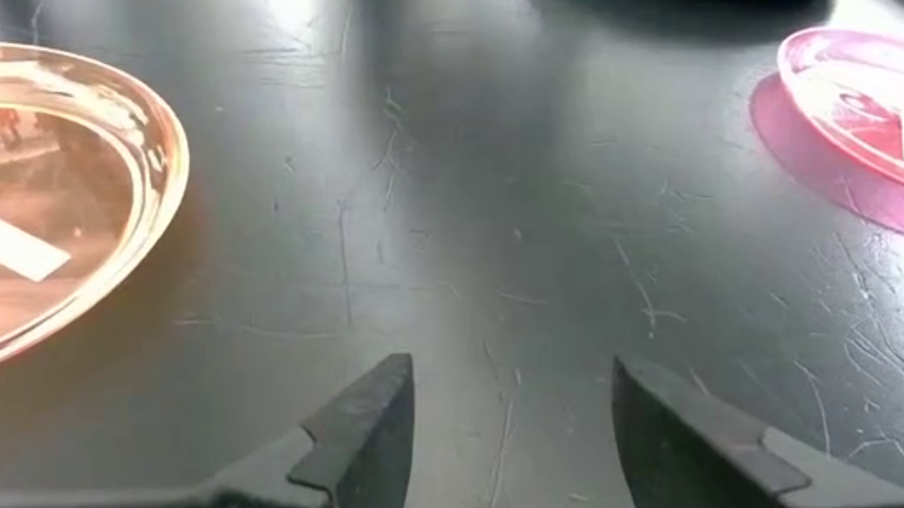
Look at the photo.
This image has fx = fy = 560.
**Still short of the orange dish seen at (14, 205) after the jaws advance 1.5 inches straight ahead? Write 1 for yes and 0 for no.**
1

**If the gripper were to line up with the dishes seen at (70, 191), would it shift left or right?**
Hmm, left.

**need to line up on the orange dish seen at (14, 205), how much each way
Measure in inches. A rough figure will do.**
Approximately 6 inches to the left and 1 inch up.

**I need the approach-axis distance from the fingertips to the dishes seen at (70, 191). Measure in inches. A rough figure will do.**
Estimated 4 inches.

